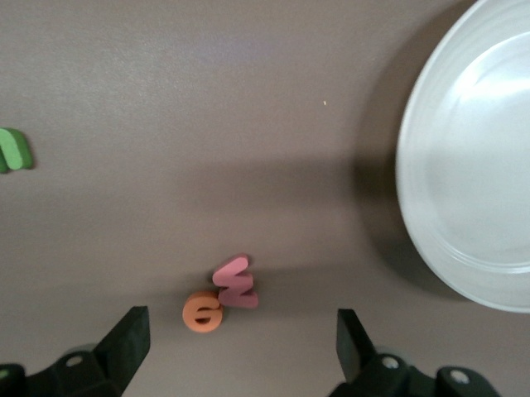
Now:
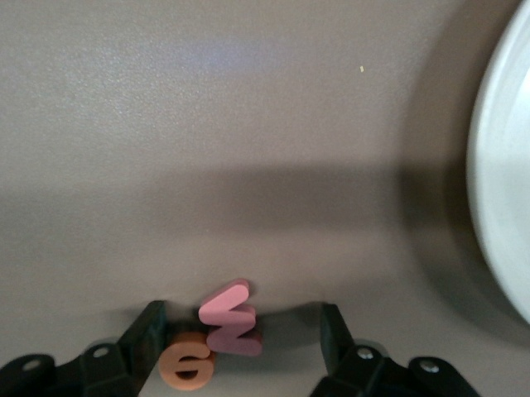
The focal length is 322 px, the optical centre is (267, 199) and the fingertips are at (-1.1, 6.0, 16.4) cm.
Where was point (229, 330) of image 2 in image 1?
[234, 290]
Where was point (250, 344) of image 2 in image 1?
[249, 299]
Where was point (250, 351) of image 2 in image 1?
[249, 305]
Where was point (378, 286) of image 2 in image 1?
[338, 253]
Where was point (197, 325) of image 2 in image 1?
[210, 286]
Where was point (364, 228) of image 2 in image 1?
[328, 209]
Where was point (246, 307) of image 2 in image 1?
[246, 273]
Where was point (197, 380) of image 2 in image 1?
[210, 325]
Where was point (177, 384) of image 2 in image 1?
[196, 327]
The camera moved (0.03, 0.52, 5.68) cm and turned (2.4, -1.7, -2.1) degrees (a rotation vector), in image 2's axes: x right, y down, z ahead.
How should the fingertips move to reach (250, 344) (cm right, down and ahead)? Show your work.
In image 1: (249, 299)
Lens distortion: small
Without the rotation = (249, 299) rotated by (-2.4, 1.7, 2.1) degrees = (254, 313)
Shift in y = 313 - 344 = -31 px
Pixels from centre = 313 - 199 = 114 px
Depth = (focal length * move down - pixels from centre * move ahead) / shift = (322 * 0.52 - 114 * 5.68) / (-31) = (167.44 - 647.52) / (-31) = -480.08 / (-31) = 15.5 cm
Right of the camera = (x - centre x) * depth / focal length = (250 - 267) * 15.5 / 322 = -0.8 cm
Down from the camera = (y - centre y) * depth / focal length = (344 - 199) * 15.5 / 322 = 7.0 cm
Offset = (right, down, depth) - fingertips = (-0.8, 7.0, 15.5) - (-1.1, 6.0, 16.4) = (0.3, 1.0, -0.9) cm
Would closing now pinch that exact spot? yes
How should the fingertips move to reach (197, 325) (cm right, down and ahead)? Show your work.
In image 1: (210, 286)
Lens distortion: small
Without the rotation = (210, 286) rotated by (-2.4, 1.7, 2.1) degrees = (216, 298)
Shift in y = 298 - 325 = -27 px
Pixels from centre = 298 - 199 = 99 px
Depth = (focal length * move down - pixels from centre * move ahead) / shift = (322 * 0.52 - 99 * 5.68) / (-27) = (167.44 - 562.32) / (-27) = -394.88 / (-27) = 14.6 cm
Right of the camera = (x - centre x) * depth / focal length = (197 - 267) * 14.6 / 322 = -3.2 cm
Down from the camera = (y - centre y) * depth / focal length = (325 - 199) * 14.6 / 322 = 5.7 cm
Offset = (right, down, depth) - fingertips = (-3.2, 5.7, 14.6) - (-1.1, 6.0, 16.4) = (-2.1, -0.3, -1.8) cm
Would closing now pinch that exact spot? maybe
